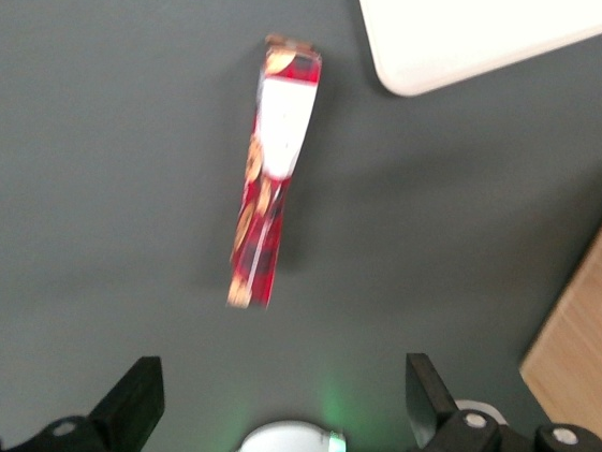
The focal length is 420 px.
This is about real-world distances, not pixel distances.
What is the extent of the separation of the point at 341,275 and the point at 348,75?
0.749 feet

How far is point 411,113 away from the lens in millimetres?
409

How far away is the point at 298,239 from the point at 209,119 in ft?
0.530

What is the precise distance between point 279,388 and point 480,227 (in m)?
0.347

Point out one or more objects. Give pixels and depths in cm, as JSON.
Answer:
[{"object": "box", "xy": [270, 165], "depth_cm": 33.2}]

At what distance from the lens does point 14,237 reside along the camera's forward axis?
1.483ft

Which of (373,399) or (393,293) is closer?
(393,293)

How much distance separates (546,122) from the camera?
41.9 cm

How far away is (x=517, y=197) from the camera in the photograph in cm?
45.9

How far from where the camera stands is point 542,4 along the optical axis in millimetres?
364

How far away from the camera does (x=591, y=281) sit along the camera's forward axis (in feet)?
1.554

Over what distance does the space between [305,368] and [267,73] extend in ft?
1.343

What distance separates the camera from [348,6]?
361 mm

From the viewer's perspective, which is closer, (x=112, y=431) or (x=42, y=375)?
(x=112, y=431)

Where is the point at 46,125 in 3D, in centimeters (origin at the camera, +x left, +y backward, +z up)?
(24.0, -39.7, 9.5)

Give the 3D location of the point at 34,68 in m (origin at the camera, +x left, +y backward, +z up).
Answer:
(0.236, -0.374, 0.140)

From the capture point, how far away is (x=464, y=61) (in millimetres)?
383

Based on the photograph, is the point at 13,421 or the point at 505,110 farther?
the point at 13,421
